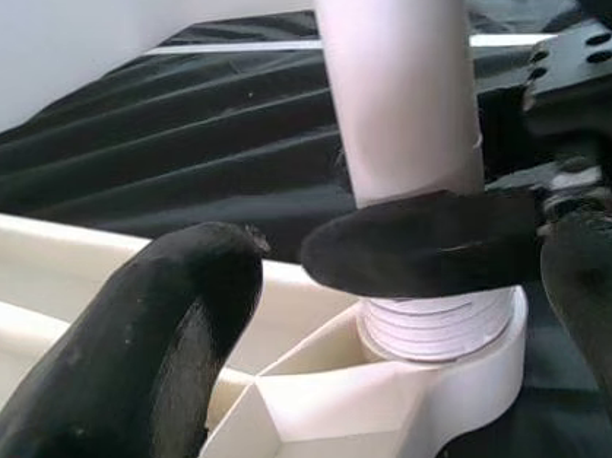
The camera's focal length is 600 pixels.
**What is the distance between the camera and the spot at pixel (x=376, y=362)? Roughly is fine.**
About 20 centimeters.

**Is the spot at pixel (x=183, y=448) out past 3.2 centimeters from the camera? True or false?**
True.

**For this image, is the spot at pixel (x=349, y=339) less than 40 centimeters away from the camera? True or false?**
True.

